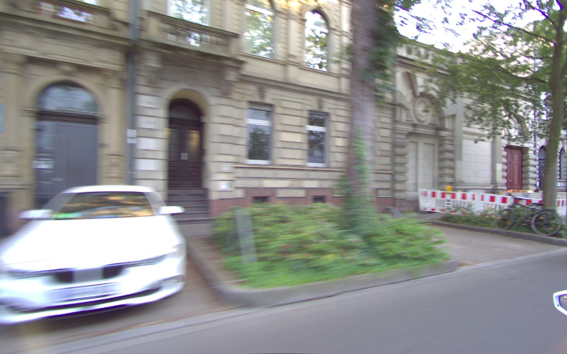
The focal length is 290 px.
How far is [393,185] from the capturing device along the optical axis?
13.4 m

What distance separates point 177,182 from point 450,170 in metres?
13.5

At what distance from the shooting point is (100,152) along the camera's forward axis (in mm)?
8248

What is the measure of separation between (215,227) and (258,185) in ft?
12.4

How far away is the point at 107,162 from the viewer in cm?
808

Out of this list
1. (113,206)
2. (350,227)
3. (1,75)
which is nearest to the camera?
(350,227)

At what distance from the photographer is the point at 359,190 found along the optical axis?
5.06 m

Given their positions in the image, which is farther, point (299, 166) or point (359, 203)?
point (299, 166)

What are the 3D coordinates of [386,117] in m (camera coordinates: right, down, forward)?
(4.61, -2.74, 13.36)

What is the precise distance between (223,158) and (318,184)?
3980 mm

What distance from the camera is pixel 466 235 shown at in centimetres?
845

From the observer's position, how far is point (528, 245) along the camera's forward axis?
7.36 metres

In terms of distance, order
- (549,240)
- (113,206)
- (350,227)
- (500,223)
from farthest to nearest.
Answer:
(500,223) > (549,240) > (113,206) > (350,227)

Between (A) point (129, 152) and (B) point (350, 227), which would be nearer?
(B) point (350, 227)

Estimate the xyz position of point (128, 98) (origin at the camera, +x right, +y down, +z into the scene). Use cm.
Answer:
(-458, -225, 849)

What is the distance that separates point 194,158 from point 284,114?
376 centimetres

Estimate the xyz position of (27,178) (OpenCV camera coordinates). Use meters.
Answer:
(-6.69, -0.03, 7.53)

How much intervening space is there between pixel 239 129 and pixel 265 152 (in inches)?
128

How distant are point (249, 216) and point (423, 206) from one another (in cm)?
1013

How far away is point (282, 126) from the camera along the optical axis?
10.8m

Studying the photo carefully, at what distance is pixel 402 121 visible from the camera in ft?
45.0

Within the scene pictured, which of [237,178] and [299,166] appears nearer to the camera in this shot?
[237,178]

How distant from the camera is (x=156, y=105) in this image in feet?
28.6
